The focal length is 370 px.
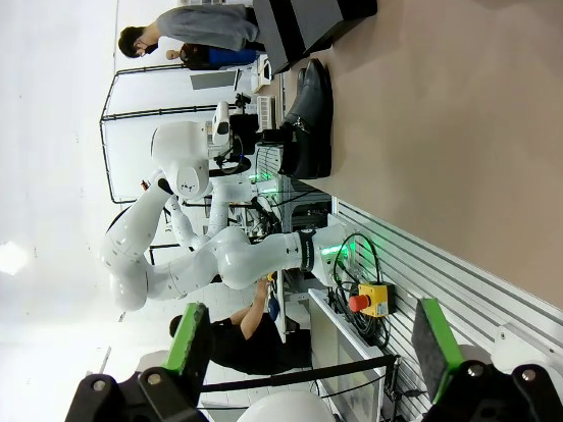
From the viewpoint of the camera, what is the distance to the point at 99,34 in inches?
183.11

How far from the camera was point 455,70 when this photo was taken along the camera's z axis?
368 millimetres

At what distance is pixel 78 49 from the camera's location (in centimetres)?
458.0

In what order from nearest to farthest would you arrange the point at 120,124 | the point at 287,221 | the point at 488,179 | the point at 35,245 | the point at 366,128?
the point at 488,179 < the point at 366,128 < the point at 287,221 < the point at 120,124 < the point at 35,245

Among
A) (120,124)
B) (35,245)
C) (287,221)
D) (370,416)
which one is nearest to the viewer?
(370,416)

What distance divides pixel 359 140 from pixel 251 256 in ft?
1.699

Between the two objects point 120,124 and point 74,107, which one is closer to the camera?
point 120,124

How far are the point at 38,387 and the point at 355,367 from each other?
3638 millimetres

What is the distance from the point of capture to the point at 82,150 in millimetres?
4717

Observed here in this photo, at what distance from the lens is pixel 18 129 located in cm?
442.6

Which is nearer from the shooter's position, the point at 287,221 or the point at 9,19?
the point at 287,221

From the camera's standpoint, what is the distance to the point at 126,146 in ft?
13.172

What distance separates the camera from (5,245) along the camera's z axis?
4460 mm

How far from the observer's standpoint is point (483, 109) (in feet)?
1.087

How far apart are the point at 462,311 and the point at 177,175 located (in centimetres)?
63.4

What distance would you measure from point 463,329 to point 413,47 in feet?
1.568

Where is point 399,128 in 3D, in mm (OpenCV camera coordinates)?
(171, -120, 512)

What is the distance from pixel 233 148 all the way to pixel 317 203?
1.630 meters

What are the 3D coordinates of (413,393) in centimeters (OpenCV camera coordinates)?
(30.1, 42.5, 74.3)

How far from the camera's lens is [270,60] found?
105.3cm

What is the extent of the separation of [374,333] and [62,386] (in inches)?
135.53

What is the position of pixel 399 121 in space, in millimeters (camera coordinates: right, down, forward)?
(171, -131, 510)
